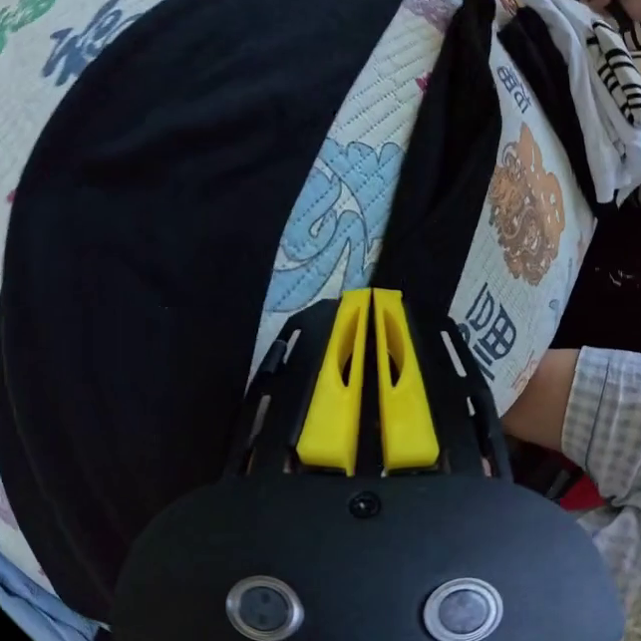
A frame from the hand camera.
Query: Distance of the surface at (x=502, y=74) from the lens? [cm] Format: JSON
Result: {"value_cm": 18.7}
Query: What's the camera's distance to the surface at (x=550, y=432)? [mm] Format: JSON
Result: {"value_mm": 256}
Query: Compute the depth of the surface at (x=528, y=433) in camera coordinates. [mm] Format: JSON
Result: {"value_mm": 288}
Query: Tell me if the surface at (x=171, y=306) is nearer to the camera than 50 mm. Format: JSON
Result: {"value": false}
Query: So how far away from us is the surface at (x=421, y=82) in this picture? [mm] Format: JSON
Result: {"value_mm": 156}
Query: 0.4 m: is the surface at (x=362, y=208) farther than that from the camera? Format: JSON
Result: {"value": false}
